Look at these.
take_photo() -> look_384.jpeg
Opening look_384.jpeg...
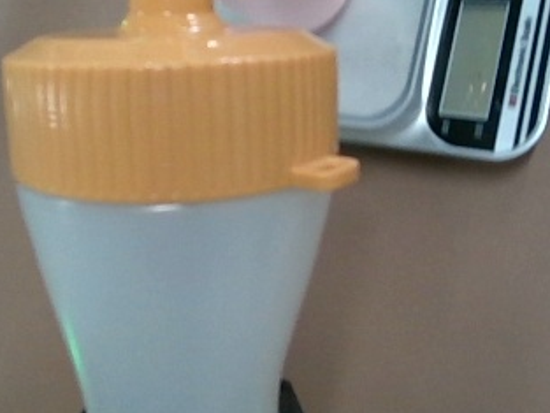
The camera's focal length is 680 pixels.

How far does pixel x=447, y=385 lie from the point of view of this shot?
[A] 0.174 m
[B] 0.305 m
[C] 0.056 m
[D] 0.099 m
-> B
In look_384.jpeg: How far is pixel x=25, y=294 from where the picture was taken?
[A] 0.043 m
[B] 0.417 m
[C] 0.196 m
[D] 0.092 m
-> B
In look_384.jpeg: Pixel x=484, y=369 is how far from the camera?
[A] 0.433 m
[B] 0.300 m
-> B
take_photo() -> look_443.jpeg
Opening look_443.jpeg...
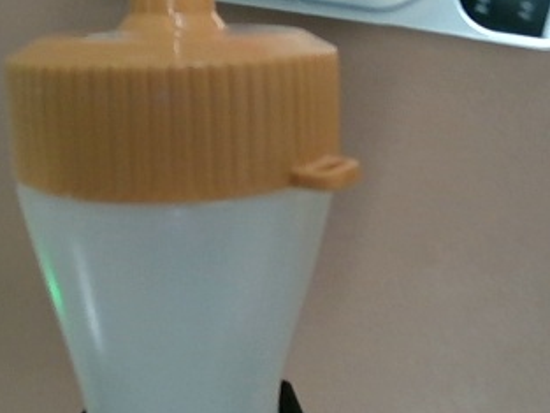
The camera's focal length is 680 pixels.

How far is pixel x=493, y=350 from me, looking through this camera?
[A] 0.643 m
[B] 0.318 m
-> B
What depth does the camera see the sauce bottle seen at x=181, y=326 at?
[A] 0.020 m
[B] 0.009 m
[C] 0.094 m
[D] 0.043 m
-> C
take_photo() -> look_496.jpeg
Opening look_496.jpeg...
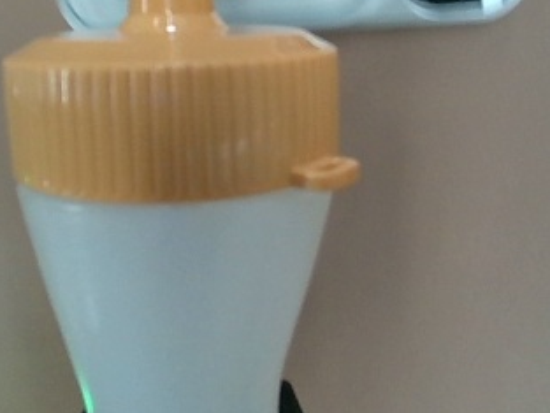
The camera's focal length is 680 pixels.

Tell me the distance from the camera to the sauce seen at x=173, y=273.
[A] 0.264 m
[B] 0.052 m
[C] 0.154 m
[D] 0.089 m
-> D
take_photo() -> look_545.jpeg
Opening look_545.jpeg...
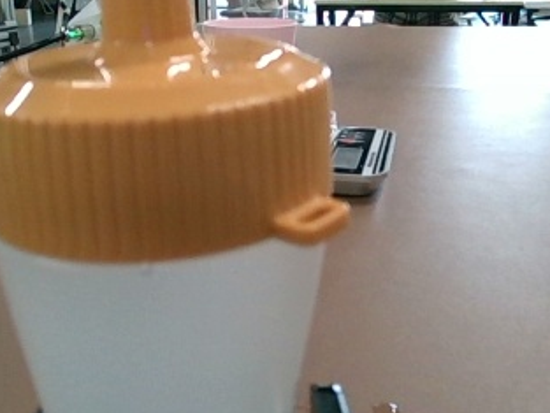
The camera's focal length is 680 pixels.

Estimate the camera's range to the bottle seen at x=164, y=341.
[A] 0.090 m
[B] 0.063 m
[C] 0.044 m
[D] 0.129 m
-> A
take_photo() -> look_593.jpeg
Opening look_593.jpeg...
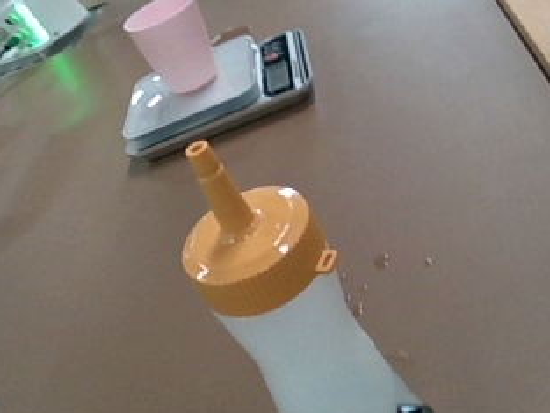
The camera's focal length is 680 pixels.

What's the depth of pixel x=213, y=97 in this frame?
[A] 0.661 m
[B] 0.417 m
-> A
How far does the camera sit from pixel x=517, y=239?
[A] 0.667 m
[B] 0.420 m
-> B
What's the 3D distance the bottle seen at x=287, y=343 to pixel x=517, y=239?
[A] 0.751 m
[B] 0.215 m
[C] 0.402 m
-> B
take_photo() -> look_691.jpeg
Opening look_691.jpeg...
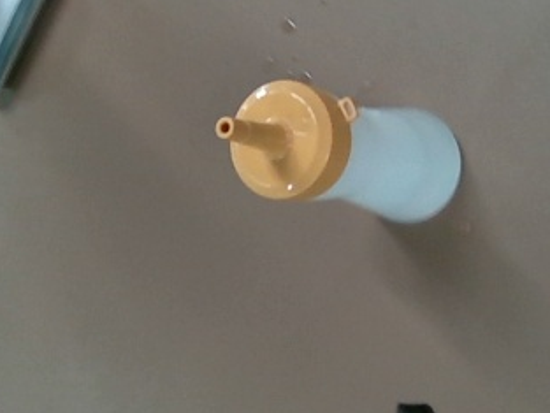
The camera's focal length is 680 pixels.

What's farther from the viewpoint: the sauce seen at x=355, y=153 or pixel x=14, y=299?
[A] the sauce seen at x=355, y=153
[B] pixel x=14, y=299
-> B
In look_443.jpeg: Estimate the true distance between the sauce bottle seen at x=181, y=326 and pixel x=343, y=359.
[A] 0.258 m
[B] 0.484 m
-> A
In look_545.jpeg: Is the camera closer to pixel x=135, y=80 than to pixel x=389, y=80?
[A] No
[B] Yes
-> B
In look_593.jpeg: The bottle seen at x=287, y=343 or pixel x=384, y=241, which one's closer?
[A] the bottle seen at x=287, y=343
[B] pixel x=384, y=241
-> A
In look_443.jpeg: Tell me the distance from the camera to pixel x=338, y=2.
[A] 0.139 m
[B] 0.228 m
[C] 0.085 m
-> B
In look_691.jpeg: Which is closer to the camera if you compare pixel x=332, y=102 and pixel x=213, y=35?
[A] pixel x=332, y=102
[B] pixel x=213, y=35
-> A
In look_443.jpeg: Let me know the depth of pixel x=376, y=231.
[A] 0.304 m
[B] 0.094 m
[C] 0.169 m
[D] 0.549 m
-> A
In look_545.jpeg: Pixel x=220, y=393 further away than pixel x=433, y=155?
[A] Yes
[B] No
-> B
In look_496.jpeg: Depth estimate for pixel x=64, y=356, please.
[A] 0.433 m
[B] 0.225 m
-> A
